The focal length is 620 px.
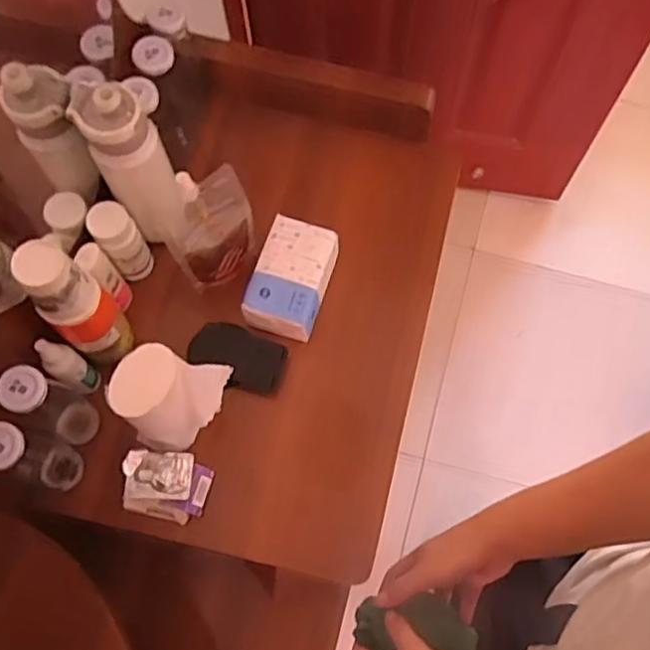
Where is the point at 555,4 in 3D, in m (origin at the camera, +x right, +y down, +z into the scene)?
(0.435, -0.591, 1.259)

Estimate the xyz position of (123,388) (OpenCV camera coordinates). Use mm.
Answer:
(-211, 70, 665)

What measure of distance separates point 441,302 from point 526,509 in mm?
1221

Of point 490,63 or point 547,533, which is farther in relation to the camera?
point 490,63

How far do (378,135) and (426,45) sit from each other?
22.00 inches

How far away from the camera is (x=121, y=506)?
77.3cm

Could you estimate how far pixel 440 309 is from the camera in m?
1.70

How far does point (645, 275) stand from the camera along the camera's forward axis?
5.280 ft

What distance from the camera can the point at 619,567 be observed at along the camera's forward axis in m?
0.49

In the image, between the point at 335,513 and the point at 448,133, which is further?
the point at 448,133

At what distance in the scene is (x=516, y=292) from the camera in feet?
5.54

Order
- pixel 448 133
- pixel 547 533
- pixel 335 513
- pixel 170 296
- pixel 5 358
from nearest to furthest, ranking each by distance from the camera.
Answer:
pixel 547 533, pixel 5 358, pixel 335 513, pixel 170 296, pixel 448 133

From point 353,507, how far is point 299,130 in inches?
21.45

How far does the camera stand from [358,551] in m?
0.76

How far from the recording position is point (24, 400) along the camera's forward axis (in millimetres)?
657

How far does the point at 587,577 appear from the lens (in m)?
0.52

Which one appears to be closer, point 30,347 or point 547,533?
point 547,533

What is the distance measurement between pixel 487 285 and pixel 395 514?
2.232 feet

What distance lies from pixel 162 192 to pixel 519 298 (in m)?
1.16

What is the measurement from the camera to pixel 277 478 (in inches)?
31.35

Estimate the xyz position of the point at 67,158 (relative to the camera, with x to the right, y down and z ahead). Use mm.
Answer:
(-297, -186, 773)

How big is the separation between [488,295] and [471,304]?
50 mm

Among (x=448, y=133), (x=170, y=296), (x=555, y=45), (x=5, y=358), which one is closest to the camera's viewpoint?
(x=5, y=358)
